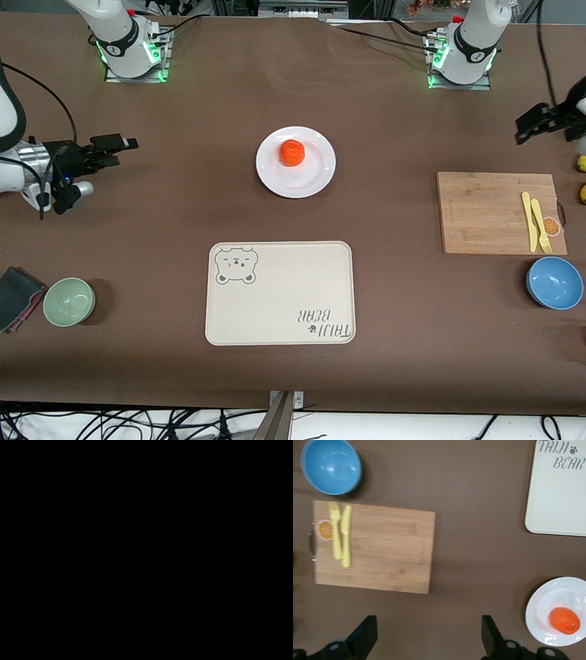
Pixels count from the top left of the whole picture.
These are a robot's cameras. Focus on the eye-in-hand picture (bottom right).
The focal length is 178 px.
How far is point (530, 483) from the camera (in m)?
0.486
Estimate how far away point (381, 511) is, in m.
0.483
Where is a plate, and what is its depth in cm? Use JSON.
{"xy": [549, 598], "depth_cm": 54.4}
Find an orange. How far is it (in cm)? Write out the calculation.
Position in the image: (564, 620)
Edges: (556, 628), (573, 611)
Apparent span = √((573 − 556)² + (628 − 611)²) = 24 px
Physical span ≈ 7.0 cm
Depth = focal length × physical span ÷ apparent span = 178 × 7.0 ÷ 24 = 51.9 cm
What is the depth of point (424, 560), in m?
0.508
